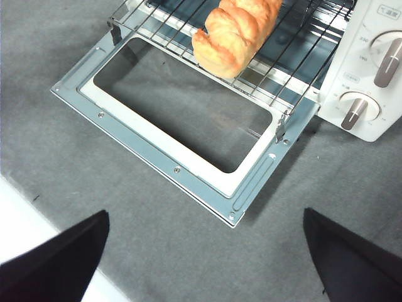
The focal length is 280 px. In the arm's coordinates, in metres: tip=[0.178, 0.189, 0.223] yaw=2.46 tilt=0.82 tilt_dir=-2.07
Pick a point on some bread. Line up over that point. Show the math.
Bread: pixel (235, 31)
Spot straight below the gripper: (240, 257)
Error right in the image ~ 0.012 m
Error up in the image ~ 0.185 m
Image right, in the arm's axes = (cos(yaw), sin(yaw)) = (cos(2.46), sin(2.46)) = (-0.777, 0.630)
Image up, in the arm's axes = (-sin(yaw), cos(yaw)) = (-0.630, -0.777)
Move = error right * image right + error up * image up = 0.012 * (-0.777, 0.630) + 0.185 * (-0.630, -0.777) = (-0.126, -0.136) m
Goal = tip + move = (0.178, 0.189) + (-0.126, -0.136) = (0.052, 0.053) m
Distance to move = sqrt((-0.126)**2 + (-0.136)**2) = 0.185 m
Lined up before the move (within 0.02 m)? 0.185 >= 0.02, so no
